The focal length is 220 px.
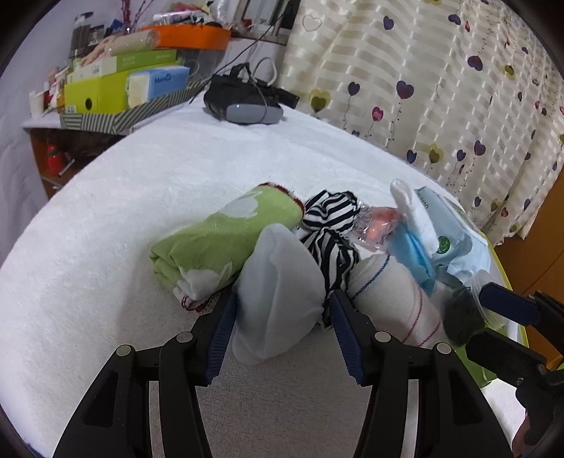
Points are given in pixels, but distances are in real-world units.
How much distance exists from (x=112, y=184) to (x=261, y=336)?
20.2cm

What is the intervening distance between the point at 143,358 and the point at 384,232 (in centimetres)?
21.6

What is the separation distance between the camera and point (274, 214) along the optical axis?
0.149 meters

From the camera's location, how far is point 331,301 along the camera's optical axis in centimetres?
11.3

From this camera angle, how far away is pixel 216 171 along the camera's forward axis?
22.1cm

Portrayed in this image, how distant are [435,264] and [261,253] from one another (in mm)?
225

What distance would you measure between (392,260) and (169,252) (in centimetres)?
14.1

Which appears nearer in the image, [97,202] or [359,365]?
[359,365]

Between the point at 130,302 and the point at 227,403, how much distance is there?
85 mm

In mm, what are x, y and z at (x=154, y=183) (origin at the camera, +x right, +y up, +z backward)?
(-125, 55, -183)

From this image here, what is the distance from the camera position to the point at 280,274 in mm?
97

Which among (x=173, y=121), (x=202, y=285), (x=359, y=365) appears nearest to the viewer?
(x=359, y=365)

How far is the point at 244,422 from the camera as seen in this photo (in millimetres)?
85

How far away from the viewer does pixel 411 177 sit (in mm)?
429

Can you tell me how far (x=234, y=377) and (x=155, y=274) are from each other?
8.2cm

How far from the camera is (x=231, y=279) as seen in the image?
0.116 m

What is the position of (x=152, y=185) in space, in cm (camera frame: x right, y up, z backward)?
(-12.7, 5.2, -18.0)

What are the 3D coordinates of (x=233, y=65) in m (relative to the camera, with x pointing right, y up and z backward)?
(-0.162, 0.586, -0.545)

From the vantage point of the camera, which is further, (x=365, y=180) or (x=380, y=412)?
(x=365, y=180)

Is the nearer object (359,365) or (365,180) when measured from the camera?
(359,365)

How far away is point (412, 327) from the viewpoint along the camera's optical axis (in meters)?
0.114

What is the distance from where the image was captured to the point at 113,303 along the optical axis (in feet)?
0.339

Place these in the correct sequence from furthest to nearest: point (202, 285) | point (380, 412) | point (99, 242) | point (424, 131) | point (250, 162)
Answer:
point (424, 131) > point (250, 162) > point (99, 242) > point (202, 285) > point (380, 412)
